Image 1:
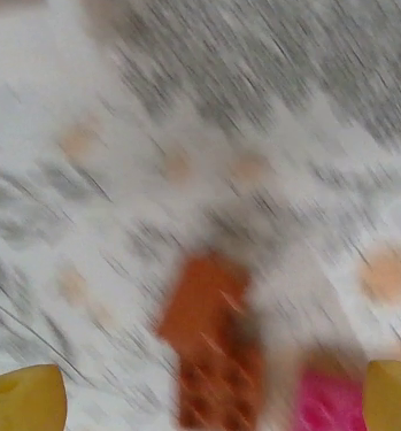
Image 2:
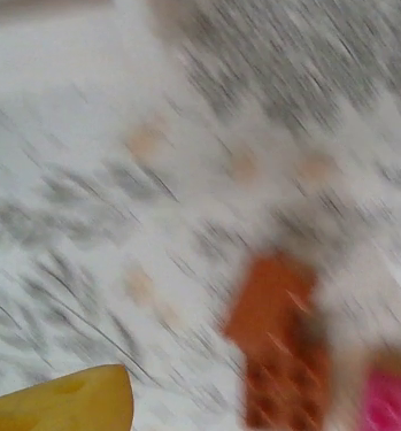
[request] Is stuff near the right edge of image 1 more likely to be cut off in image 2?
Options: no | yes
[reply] yes
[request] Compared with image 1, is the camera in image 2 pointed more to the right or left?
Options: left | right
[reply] left
